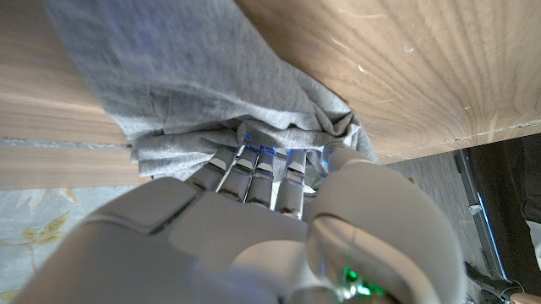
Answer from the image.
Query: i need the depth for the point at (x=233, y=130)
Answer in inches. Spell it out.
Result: Five inches
